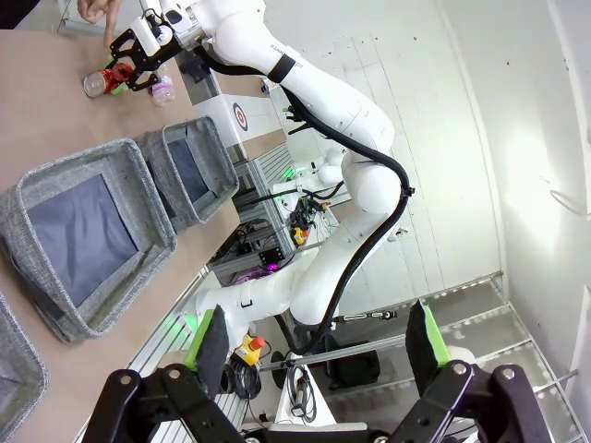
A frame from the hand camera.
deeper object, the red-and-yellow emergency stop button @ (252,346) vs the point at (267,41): The red-and-yellow emergency stop button @ (252,346)
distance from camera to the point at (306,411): 1.13 meters
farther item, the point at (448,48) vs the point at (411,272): The point at (411,272)
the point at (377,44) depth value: 3.05 meters
